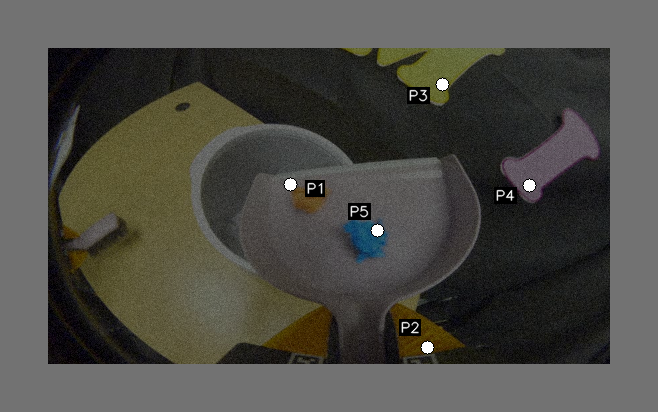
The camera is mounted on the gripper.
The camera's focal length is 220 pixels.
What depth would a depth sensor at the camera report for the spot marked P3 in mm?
290 mm

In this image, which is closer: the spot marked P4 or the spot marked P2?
the spot marked P2

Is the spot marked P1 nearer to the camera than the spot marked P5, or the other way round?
the spot marked P5

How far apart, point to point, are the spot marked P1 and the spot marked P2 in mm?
168 mm

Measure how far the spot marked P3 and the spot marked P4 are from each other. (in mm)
287 mm

